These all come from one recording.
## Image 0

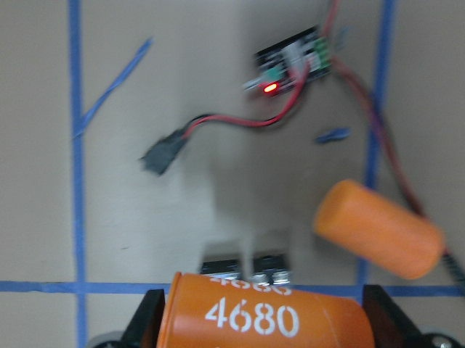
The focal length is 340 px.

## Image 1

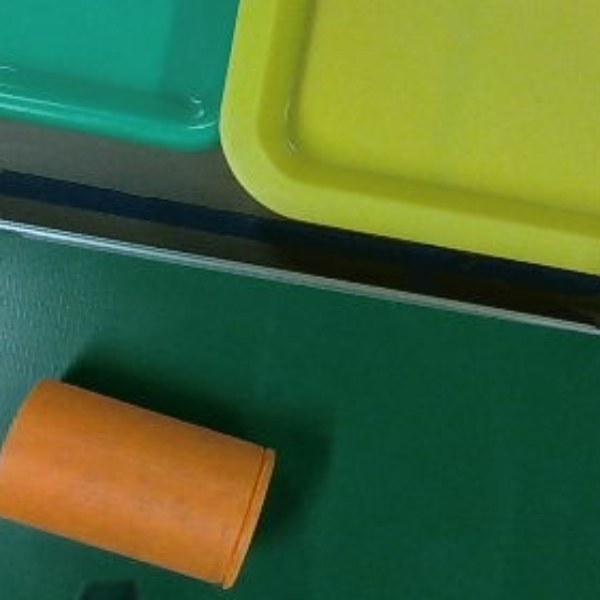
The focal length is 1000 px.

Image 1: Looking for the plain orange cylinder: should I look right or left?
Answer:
left
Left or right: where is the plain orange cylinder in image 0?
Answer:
right
